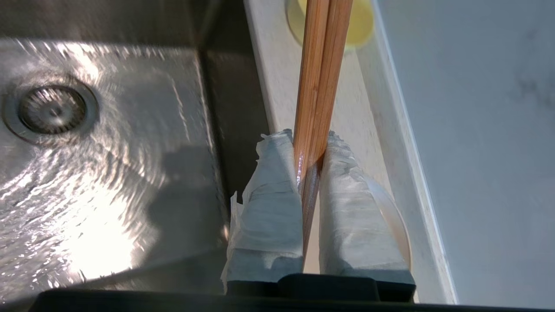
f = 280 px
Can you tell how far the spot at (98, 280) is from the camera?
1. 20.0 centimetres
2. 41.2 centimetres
2
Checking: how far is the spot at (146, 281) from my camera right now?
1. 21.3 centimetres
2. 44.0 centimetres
2
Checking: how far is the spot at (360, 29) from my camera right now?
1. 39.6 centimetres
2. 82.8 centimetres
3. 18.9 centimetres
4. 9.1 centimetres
1
